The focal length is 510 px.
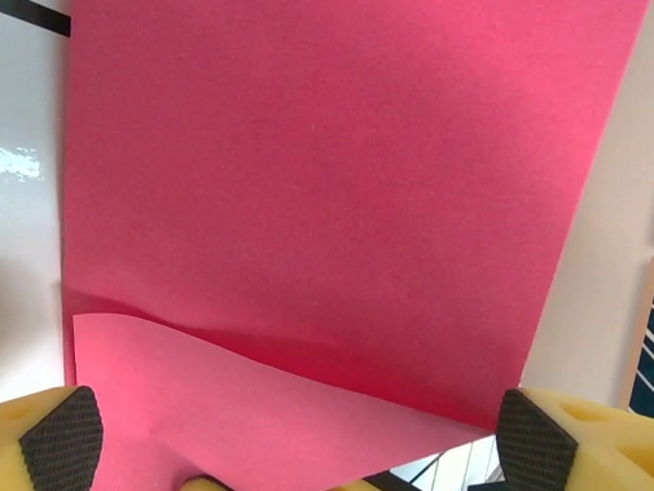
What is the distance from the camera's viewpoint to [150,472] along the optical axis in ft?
0.413

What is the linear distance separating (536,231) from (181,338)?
0.246 feet

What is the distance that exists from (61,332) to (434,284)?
0.265 ft

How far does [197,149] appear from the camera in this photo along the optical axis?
0.326 ft

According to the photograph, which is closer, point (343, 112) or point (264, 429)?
point (343, 112)

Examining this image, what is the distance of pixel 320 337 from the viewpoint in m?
0.105

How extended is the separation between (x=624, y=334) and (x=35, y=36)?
70.1cm

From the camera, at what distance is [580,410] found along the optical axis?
0.084m

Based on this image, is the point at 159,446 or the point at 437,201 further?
the point at 159,446

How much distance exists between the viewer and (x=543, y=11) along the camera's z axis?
8.3 centimetres

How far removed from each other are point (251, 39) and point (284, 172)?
25mm

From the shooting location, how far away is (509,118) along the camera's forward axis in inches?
3.45

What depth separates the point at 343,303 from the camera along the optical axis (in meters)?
0.102

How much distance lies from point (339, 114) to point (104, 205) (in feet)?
0.173

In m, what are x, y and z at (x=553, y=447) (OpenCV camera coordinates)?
(0.033, 0.030, 0.079)

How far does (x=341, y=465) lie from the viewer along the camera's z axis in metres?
0.112

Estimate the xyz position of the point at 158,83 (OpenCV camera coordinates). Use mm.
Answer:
(-33, -32, 97)

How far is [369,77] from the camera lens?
3.56 inches

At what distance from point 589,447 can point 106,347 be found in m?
0.095

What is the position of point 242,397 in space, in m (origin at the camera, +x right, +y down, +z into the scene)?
(-0.018, 0.033, 0.112)
